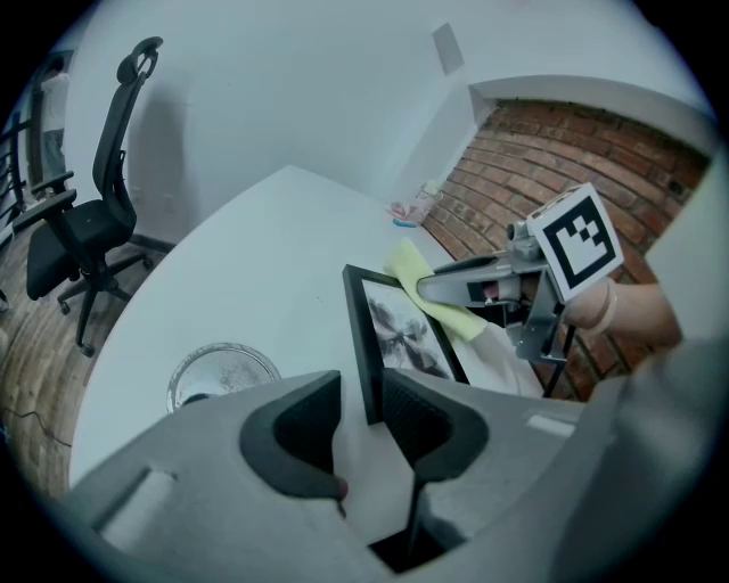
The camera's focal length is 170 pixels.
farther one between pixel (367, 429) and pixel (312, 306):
pixel (312, 306)
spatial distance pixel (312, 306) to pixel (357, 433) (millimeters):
99
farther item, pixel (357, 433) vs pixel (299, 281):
pixel (299, 281)
